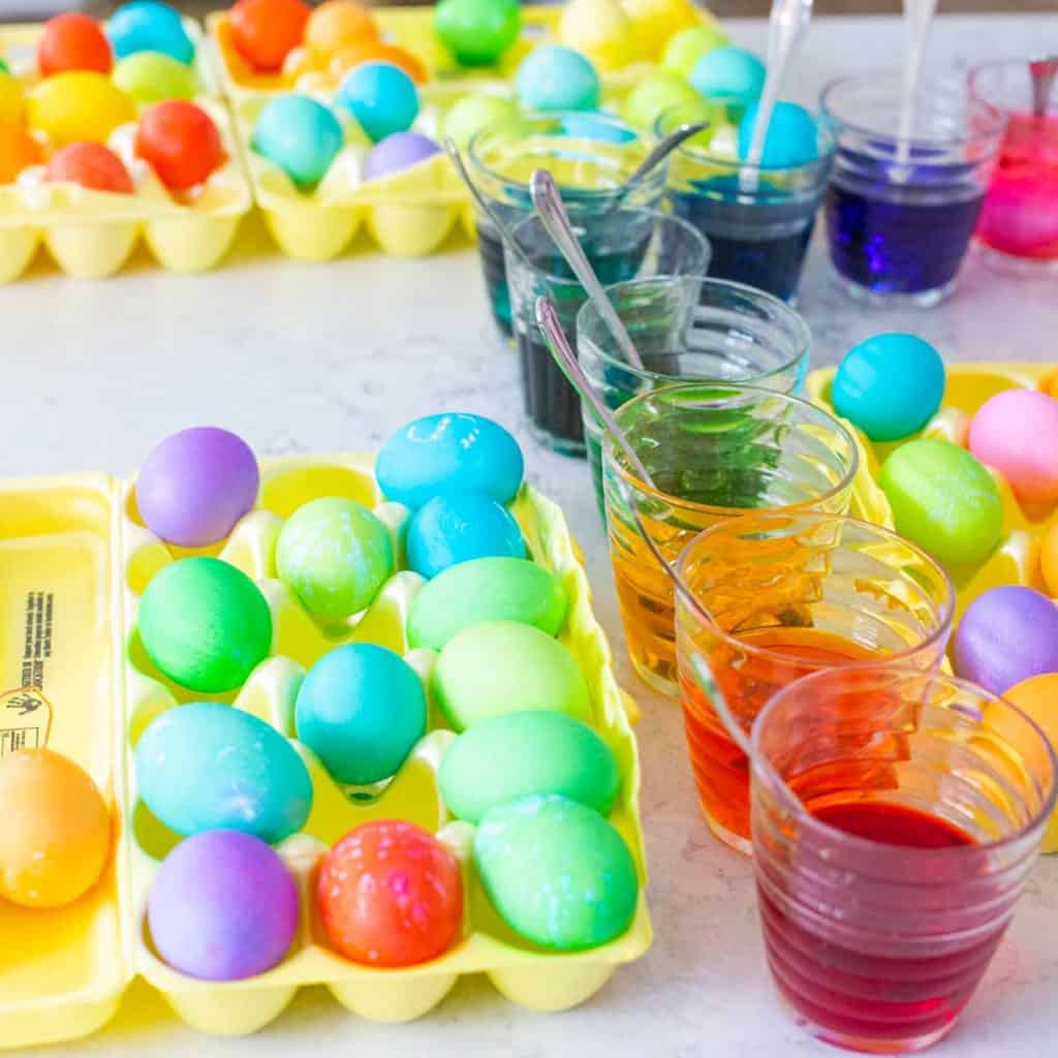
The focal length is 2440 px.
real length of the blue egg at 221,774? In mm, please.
Based on the photo, the length of the blue egg at 221,774 is estimated at 56 mm.
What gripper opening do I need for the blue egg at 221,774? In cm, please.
To grasp the blue egg at 221,774, the gripper must open about 3.9 cm.
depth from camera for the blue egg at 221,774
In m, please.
The depth of the blue egg at 221,774 is 0.748 m.
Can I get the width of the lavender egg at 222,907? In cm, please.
The width of the lavender egg at 222,907 is 4.5 cm.
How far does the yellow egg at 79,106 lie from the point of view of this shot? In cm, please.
The camera sees the yellow egg at 79,106 at a depth of 121.4 cm.
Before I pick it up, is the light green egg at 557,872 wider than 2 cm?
yes
